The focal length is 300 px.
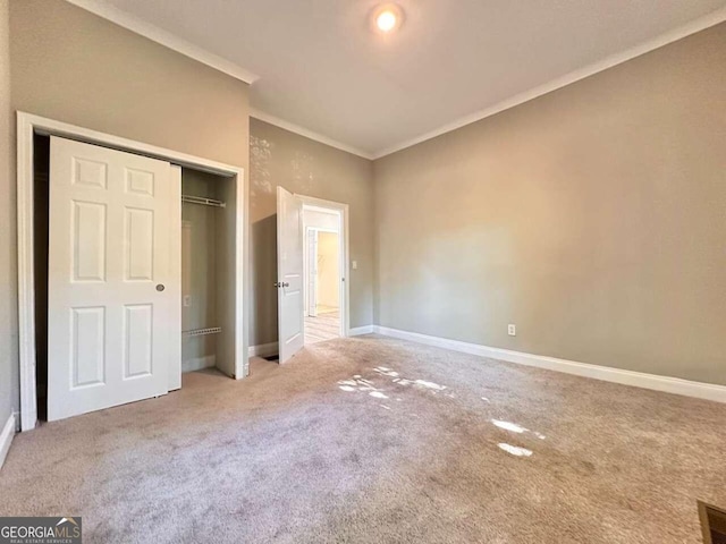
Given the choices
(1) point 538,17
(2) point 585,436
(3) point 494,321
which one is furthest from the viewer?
(3) point 494,321

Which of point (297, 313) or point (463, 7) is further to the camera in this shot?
point (297, 313)

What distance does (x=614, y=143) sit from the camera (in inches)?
111

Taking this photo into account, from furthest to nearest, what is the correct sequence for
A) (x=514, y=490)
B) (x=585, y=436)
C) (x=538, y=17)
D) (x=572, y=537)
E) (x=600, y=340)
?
(x=600, y=340), (x=538, y=17), (x=585, y=436), (x=514, y=490), (x=572, y=537)

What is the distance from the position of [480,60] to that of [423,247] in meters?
2.34

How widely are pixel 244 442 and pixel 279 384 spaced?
0.97 meters

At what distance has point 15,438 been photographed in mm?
1860

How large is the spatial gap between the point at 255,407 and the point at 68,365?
135 centimetres

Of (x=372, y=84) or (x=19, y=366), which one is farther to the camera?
(x=372, y=84)

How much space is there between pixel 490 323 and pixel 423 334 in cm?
106

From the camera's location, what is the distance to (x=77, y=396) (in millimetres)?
2178

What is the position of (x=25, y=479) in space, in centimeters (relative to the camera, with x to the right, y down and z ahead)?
(-169, 104, 149)

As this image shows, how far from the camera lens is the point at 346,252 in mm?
4836

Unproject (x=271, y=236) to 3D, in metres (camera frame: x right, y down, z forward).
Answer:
(-1.23, -0.48, 4.02)

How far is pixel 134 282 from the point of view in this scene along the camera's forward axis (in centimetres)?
243

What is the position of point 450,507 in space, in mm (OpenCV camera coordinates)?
(394, 1054, 1332)

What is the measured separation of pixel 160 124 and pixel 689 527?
4016 mm

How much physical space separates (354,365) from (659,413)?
8.50 ft

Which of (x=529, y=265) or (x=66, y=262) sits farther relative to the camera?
(x=529, y=265)

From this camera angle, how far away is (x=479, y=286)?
3.81 m

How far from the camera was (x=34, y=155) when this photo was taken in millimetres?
2285

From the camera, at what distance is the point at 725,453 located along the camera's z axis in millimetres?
1712

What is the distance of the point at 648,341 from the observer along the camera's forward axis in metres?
2.66
